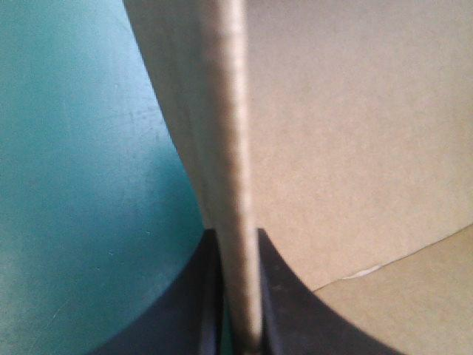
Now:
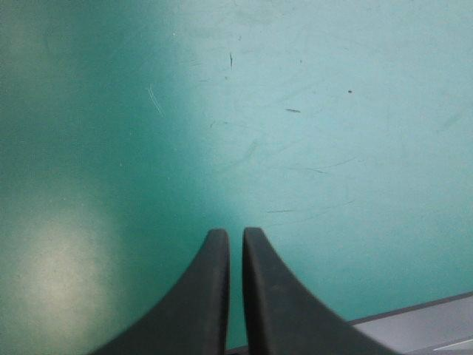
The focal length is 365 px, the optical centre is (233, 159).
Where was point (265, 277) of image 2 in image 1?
on the gripper
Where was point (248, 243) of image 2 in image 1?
on the gripper
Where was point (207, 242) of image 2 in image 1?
on the gripper
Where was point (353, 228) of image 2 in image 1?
out of view
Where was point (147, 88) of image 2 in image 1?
out of view
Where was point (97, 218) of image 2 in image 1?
out of view
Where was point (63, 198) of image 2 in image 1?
out of view
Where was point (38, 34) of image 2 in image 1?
out of view
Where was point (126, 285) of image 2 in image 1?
out of view
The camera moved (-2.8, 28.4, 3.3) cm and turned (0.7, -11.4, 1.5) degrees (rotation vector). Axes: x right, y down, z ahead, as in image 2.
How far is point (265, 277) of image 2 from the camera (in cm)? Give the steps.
Same point in image 1: it moves with the camera, so can't triangulate
Estimated depth ≈ 8.6 cm
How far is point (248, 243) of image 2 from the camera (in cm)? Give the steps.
Same point in image 1: it moves with the camera, so can't triangulate
Estimated depth ≈ 10.3 cm
